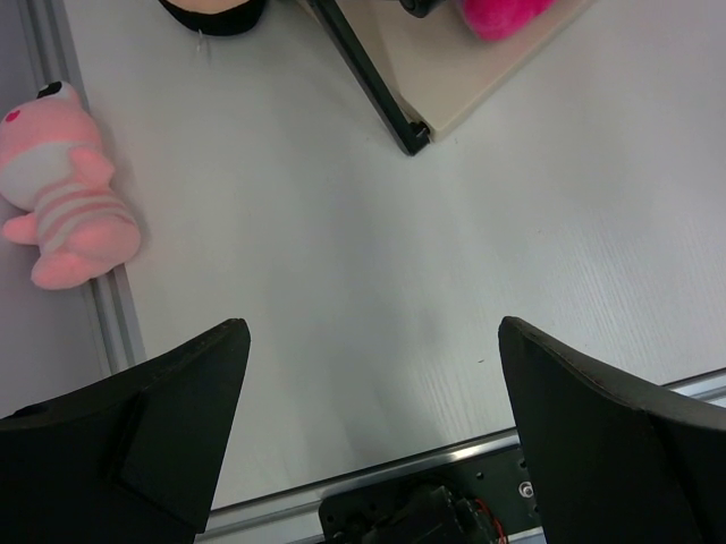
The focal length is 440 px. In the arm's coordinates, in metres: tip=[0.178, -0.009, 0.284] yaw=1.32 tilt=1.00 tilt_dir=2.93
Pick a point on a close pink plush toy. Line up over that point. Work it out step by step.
Close pink plush toy: pixel (57, 172)
Going straight down, the gripper lands at: (393, 330)
Offset right in the picture ≈ -0.292 m
Offset up in the picture ≈ 0.136 m
Picture right, in the arm's axes = (cos(yaw), sin(yaw)) = (cos(1.32), sin(1.32)) = (0.248, 0.969)
Picture up, in the arm's axes = (-sin(yaw), cos(yaw)) = (-0.969, 0.248)
Move = offset right × picture right + offset up × picture up = -0.292 × (0.248, 0.969) + 0.136 × (-0.969, 0.248) = (-0.204, -0.249) m
Target = tip + move = (0.178, -0.009) + (-0.204, -0.249) = (-0.026, -0.258) m
Length of the move = √((-0.204)² + (-0.249)²) = 0.322 m
Lined up already (within 0.02 m)? 0.322 ≥ 0.02, so no
